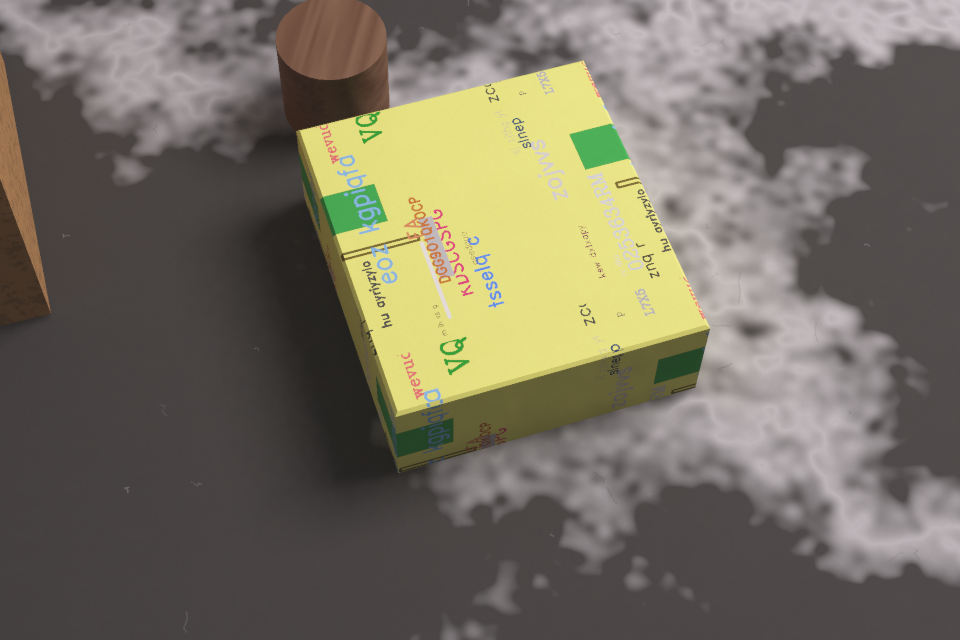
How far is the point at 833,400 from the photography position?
40.7cm

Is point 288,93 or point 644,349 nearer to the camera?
point 644,349

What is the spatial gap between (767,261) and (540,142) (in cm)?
6.8

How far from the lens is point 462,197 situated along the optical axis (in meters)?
0.402

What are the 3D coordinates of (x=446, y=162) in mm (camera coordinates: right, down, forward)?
(-8, -38, 407)

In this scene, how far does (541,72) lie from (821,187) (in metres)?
0.081

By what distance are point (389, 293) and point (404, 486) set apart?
46mm

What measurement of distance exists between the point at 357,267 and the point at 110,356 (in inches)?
2.69

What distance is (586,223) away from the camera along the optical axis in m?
0.398

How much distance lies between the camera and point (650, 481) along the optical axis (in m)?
0.395

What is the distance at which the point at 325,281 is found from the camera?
1.388ft

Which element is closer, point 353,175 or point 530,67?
point 353,175

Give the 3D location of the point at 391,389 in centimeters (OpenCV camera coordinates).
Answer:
(-2.0, 1.5, 37.3)

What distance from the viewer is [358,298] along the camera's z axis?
0.386m

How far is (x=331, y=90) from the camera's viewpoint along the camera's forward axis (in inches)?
16.78

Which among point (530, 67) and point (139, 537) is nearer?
point (139, 537)

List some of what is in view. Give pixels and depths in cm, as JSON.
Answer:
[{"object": "cylinder", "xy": [332, 62], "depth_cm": 42.6}]

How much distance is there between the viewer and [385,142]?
0.410 metres
